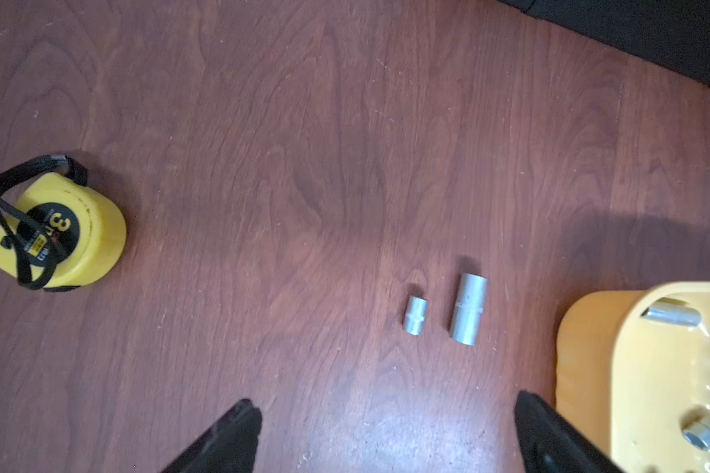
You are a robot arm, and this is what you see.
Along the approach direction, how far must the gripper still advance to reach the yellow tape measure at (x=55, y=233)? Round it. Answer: I'd say 8 centimeters.
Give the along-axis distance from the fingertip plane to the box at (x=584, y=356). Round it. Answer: 7 centimeters forward.
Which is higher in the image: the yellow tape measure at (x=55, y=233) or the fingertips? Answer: The yellow tape measure at (x=55, y=233) is higher in the image.
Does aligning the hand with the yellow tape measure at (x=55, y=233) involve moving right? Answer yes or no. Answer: no
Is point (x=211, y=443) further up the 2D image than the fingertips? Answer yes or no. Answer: No.
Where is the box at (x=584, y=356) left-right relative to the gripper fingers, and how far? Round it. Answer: It comes to 13 centimeters to the right.
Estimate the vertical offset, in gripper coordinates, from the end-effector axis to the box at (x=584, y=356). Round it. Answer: It's 6 centimeters down in the gripper's frame.
